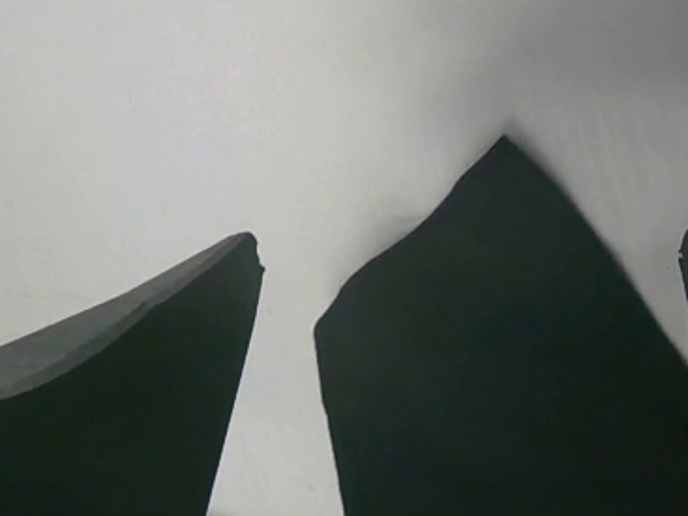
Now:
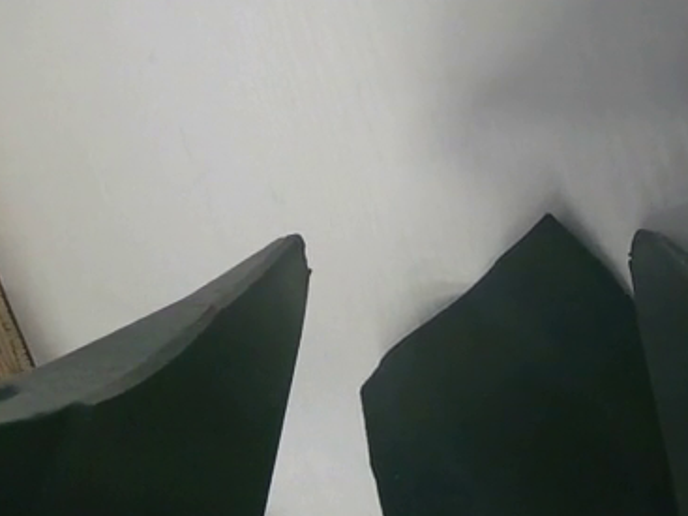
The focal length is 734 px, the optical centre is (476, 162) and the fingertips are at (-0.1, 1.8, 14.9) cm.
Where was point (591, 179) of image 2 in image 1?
[556, 120]
